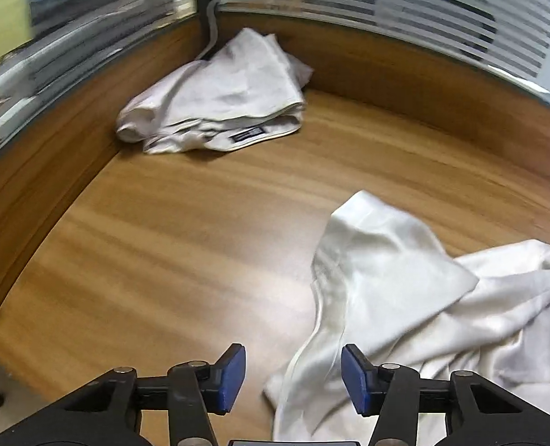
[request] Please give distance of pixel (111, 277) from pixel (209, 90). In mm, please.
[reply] Roughly 310 millimeters.
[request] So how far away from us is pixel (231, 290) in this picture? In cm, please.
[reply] I'd estimate 30.9 centimeters.
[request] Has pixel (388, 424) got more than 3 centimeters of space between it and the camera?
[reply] Yes.
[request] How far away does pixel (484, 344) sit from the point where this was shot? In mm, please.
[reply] Looks like 251 millimeters.
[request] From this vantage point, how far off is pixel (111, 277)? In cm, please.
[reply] Its depth is about 31.2 centimeters.
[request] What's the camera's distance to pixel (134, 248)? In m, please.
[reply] 0.335 meters.
